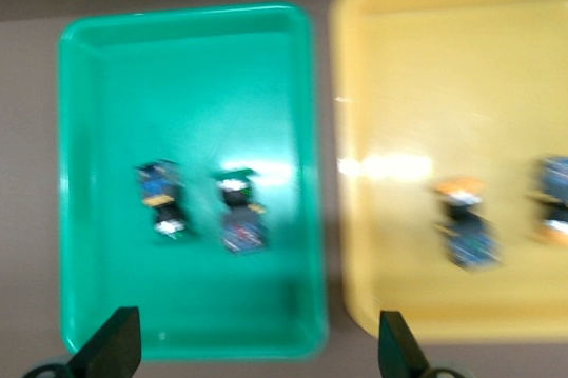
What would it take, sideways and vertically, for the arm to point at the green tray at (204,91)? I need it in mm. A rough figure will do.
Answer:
left: 73, up: 112
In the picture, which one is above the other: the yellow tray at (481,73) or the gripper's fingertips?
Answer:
The yellow tray at (481,73).
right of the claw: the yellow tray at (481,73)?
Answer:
Yes.
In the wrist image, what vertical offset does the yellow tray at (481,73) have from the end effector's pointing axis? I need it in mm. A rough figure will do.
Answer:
up: 128
